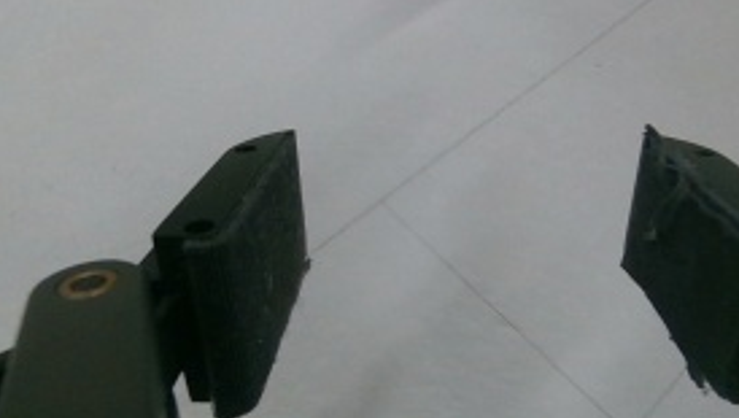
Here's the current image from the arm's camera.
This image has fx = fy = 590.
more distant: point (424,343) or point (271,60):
Point (271,60)
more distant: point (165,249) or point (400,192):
Point (400,192)
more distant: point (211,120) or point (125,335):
Point (211,120)
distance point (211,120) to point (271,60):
0.03 m
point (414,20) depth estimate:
0.22 m
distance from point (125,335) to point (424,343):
0.09 m
